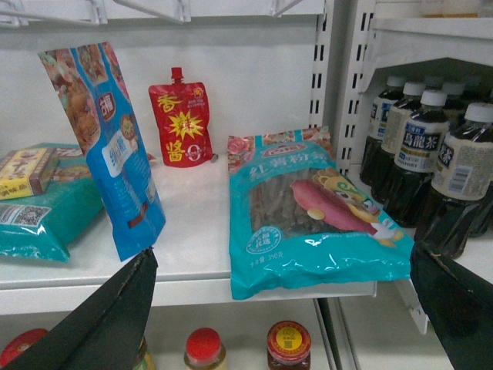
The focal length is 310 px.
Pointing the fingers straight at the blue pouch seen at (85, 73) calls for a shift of seventeen centimetres to the left and two centimetres up.
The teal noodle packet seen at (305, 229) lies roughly twenty-five centimetres from the fingertips.
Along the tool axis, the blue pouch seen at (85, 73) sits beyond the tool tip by twenty-four centimetres.
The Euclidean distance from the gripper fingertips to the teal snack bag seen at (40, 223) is thirty-four centimetres.
